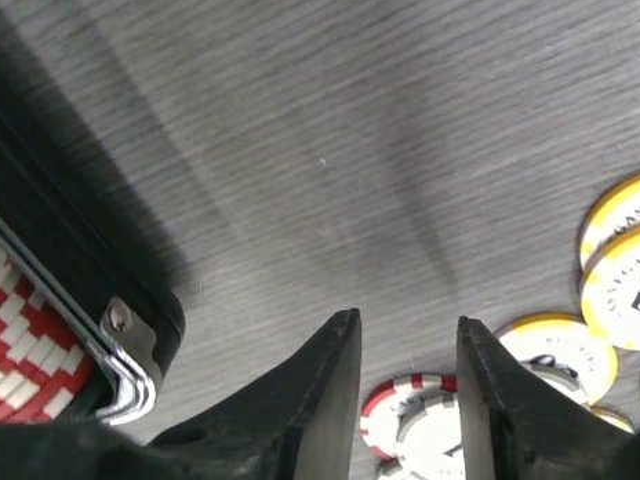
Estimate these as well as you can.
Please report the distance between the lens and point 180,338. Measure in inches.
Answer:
roughly 6.1 in
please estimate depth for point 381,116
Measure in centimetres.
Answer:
roughly 13.2 cm
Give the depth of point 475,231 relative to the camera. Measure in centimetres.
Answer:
roughly 14.4 cm
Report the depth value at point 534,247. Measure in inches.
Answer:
roughly 5.7 in
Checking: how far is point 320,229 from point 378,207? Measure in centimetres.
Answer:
roughly 1.6 cm
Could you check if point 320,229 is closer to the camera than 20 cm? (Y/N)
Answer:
Y
